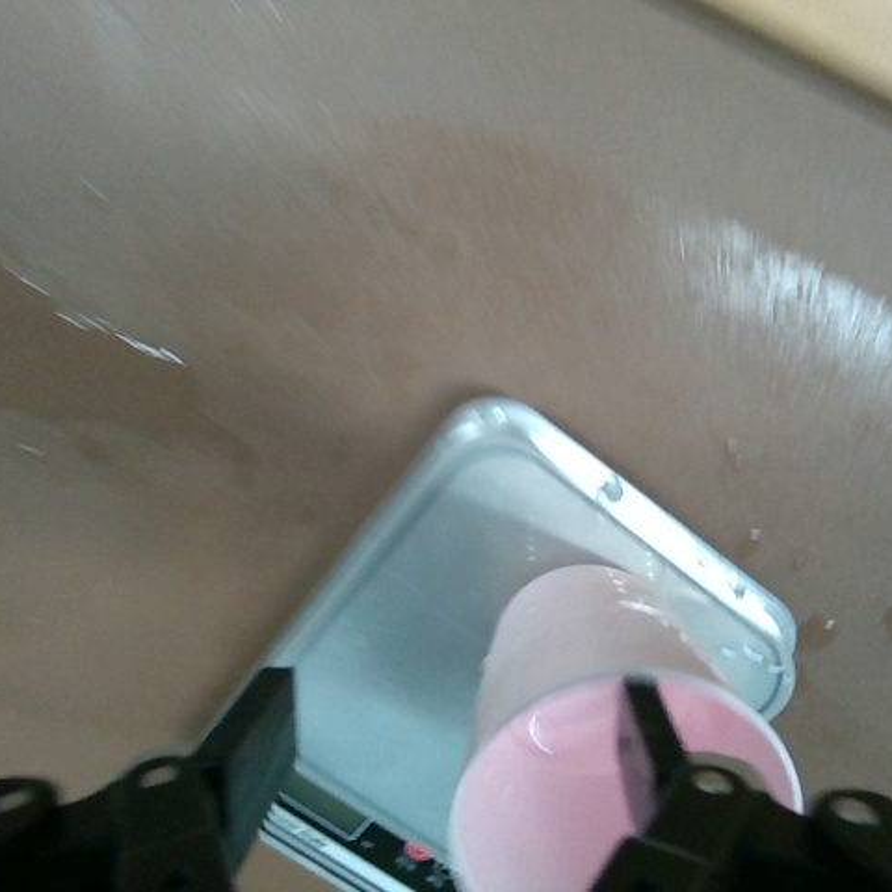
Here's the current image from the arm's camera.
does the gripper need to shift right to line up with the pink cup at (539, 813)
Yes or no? Yes.
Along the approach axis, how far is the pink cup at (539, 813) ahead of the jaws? Roughly 1.6 centimetres.
